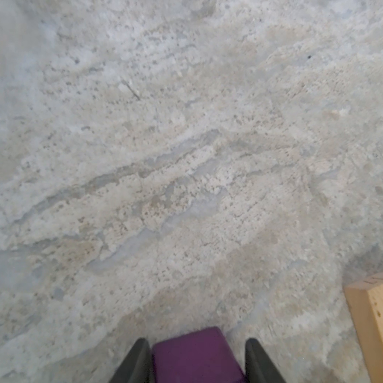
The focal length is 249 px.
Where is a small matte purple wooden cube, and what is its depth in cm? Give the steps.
Position in the image: (194, 373)
Opposite edges: (155, 382), (243, 374)
Apparent span = √((243 - 155)² + (382 - 374)²) = 88 px
Actual span ≈ 2.8 cm
Depth = focal length · actual span / apparent span = 249 · 2.8 / 88 = 7.9 cm
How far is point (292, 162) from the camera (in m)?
0.126
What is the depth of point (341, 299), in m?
0.119
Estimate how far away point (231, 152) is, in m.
0.120
